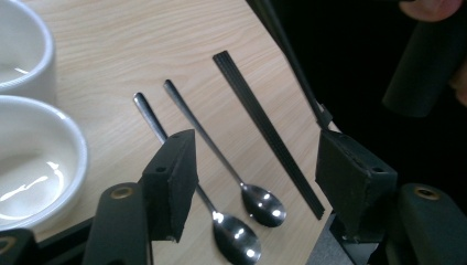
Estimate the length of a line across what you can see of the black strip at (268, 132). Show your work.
Real span ≈ 24.0 cm
Edges: (219, 53), (321, 217)
Apparent span = √((321 - 219)² + (217 - 53)²) = 193 px
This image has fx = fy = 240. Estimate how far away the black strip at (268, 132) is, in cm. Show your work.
Distance = focal length · real span / apparent span = 240 · 24.0 / 193 = 29.8 cm
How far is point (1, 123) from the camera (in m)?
0.12
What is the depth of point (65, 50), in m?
0.20
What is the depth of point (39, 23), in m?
0.13
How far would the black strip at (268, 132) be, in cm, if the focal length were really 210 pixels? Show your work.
Distance = focal length · real span / apparent span = 210 · 24.0 / 193 = 26.1 cm
